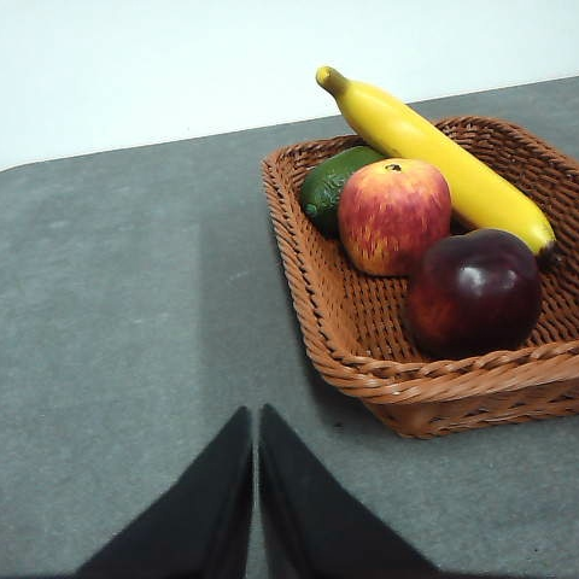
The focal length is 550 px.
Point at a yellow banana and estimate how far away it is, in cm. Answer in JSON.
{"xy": [440, 158], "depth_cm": 37.3}
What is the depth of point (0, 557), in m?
0.236
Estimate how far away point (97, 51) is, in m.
0.639
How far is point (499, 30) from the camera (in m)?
0.677
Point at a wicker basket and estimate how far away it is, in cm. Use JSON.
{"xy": [428, 386], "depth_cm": 20.7}
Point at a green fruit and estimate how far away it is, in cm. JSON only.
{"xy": [332, 186], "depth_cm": 37.9}
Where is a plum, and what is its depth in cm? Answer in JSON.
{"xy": [473, 293], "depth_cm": 25.1}
